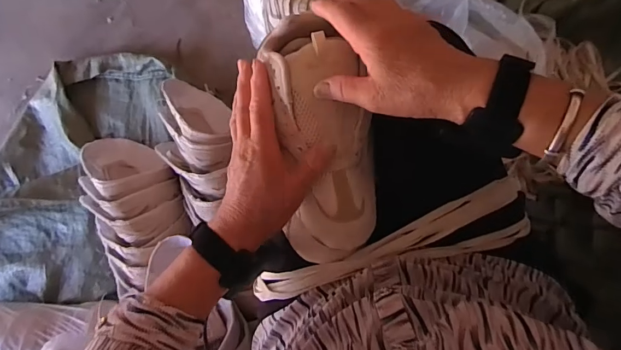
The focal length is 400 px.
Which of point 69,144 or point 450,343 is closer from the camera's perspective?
point 450,343

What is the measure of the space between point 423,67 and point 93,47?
3.101 feet

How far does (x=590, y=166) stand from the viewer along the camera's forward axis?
0.263 m

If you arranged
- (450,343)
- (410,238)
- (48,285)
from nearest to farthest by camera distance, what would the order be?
1. (450,343)
2. (410,238)
3. (48,285)

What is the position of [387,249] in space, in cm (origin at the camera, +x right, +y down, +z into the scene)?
(7.9, 7.6, 40.7)

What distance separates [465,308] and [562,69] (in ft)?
2.116

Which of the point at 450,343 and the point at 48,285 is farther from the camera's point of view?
the point at 48,285

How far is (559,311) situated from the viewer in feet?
1.221

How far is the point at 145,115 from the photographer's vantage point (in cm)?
89.4

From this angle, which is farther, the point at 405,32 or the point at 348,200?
the point at 348,200

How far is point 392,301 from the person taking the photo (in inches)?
13.62

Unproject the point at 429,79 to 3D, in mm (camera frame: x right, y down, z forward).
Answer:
(86, -69, 289)

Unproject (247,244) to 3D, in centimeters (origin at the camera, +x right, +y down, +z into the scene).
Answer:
(-5.4, 6.1, 34.7)

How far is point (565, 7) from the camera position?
27.50 inches

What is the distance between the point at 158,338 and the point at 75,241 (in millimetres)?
708

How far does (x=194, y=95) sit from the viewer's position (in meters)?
0.843

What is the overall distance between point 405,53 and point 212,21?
2.357 feet

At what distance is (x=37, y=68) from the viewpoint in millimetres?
980

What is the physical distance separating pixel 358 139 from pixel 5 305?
2.841 feet

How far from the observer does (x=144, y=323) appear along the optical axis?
313 mm

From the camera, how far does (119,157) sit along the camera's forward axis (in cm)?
87.1

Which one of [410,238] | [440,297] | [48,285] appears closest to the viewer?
[440,297]
